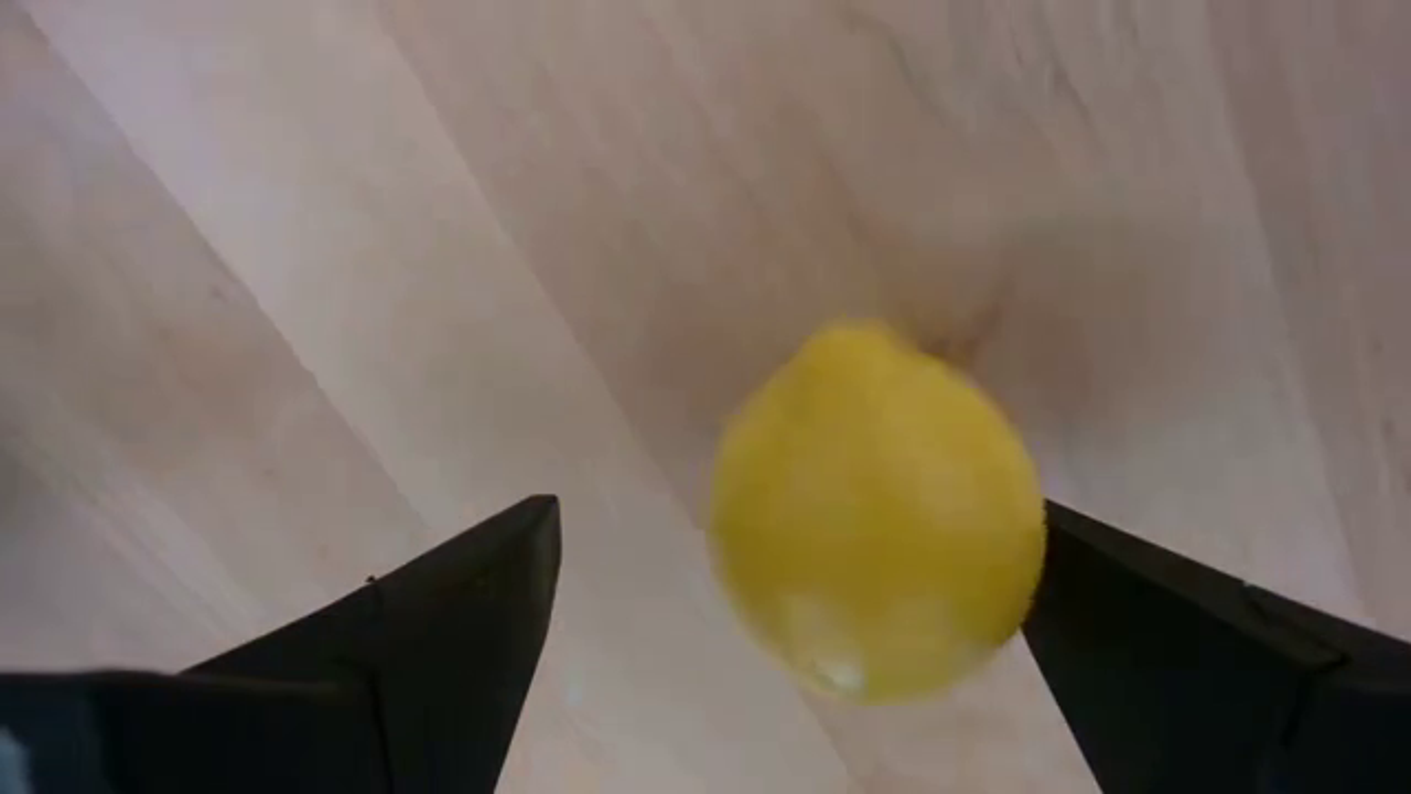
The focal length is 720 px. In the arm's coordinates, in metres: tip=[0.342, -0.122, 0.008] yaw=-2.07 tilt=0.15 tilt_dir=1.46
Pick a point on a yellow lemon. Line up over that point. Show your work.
Yellow lemon: pixel (878, 503)
Going straight down, the gripper lands at: (776, 521)
Error right in the image ≈ 0.011 m
Error up in the image ≈ 0.017 m
Image right, in the arm's axes = (cos(yaw), sin(yaw)) = (cos(-2.07), sin(-2.07)) = (-0.479, -0.878)
Image up, in the arm's axes = (-sin(yaw), cos(yaw)) = (0.878, -0.479)
Move = error right × image right + error up × image up = 0.011 × (-0.479, -0.878) + 0.017 × (0.878, -0.479) = (0.010, -0.018) m
Target = tip + move = (0.342, -0.122) + (0.010, -0.018) = (0.352, -0.140) m
Length of the move = √(0.010² + (-0.018)²) = 0.021 m
Lined up already (within 0.02 m)? 0.021 ≥ 0.02, so no
